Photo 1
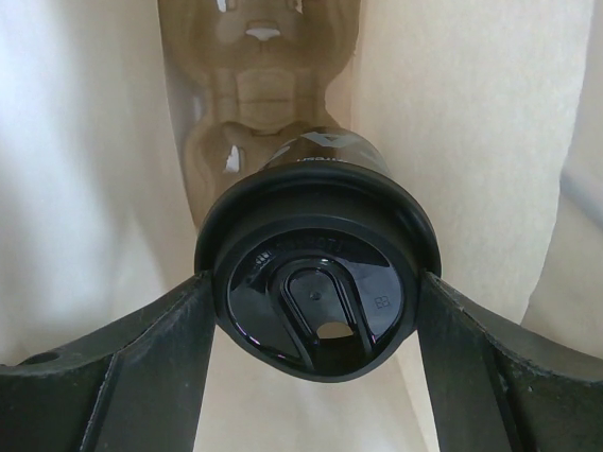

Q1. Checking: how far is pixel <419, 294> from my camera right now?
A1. about 12.7 cm

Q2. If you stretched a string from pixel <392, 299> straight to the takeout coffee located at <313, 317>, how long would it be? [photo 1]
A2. about 2.8 cm

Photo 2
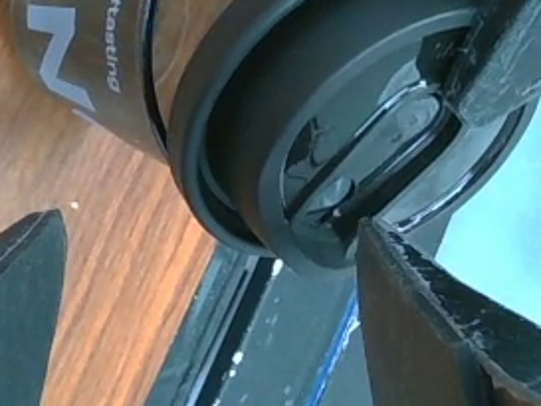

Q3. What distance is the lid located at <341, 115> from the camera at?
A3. about 15.0 cm

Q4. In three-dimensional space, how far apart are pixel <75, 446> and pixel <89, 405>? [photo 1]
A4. about 0.7 cm

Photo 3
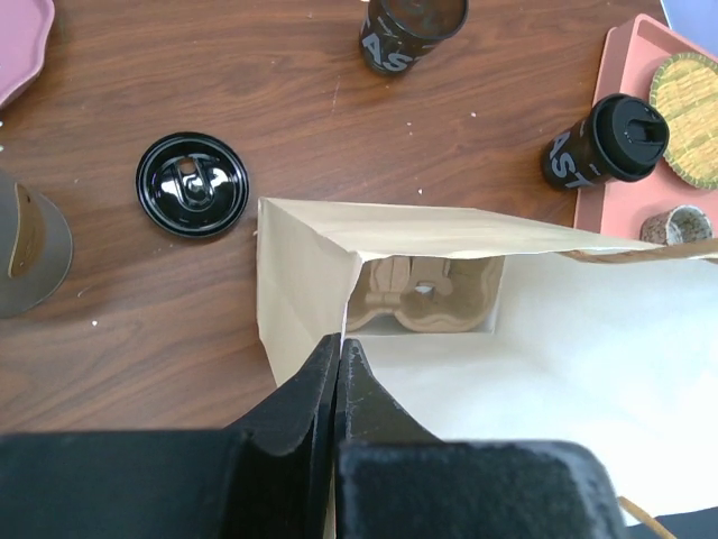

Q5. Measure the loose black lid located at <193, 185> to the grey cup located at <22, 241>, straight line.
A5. about 14.1 cm

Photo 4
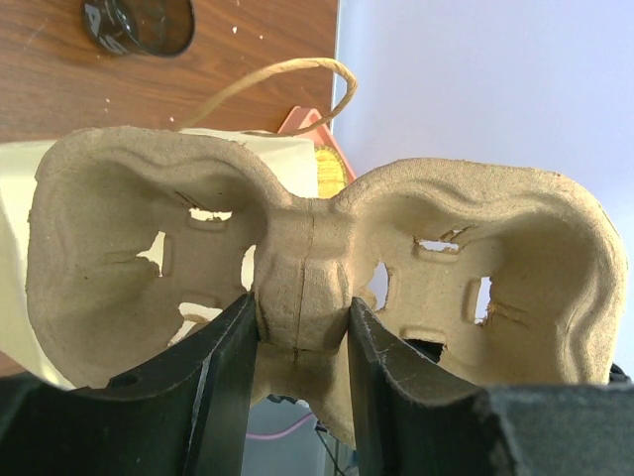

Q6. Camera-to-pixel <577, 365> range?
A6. about 12.7 cm

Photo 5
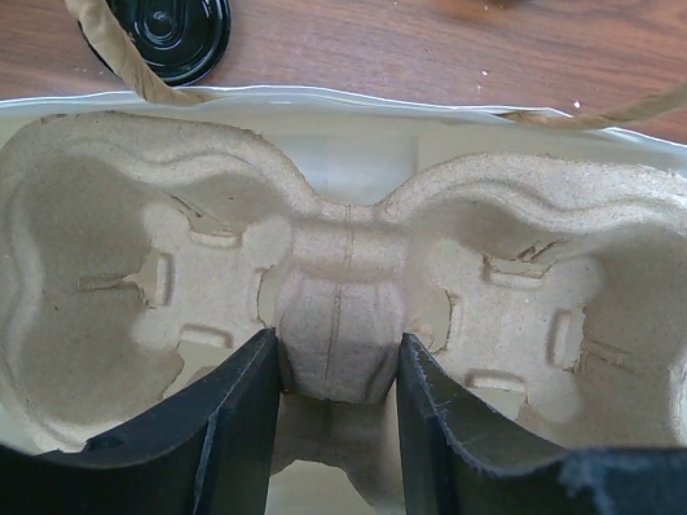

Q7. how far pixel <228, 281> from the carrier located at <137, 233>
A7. about 3.2 cm

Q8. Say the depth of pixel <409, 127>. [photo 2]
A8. about 16.2 cm

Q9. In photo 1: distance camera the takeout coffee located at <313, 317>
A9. about 14.5 cm

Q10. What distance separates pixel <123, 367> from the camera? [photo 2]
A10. about 30.0 cm

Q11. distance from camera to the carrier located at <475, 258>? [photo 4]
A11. about 15.6 cm

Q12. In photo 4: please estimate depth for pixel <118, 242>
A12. about 16.2 cm

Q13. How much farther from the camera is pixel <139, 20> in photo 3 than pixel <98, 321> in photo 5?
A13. 22.3 cm

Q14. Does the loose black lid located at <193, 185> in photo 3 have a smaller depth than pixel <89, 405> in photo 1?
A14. no

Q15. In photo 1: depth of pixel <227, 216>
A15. about 14.2 cm

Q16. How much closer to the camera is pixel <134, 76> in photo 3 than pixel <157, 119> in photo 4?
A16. 10.4 cm

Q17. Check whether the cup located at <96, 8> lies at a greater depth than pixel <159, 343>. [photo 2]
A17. no

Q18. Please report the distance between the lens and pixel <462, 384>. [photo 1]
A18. about 8.8 cm

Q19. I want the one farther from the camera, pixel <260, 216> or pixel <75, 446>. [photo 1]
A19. pixel <260, 216>

